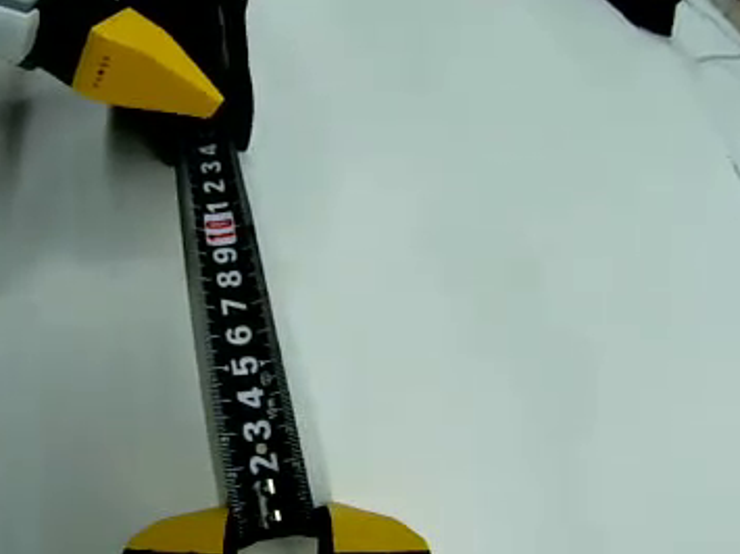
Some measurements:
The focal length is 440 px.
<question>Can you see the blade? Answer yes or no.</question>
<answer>yes</answer>
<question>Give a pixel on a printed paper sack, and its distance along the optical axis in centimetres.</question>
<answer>not in view</answer>
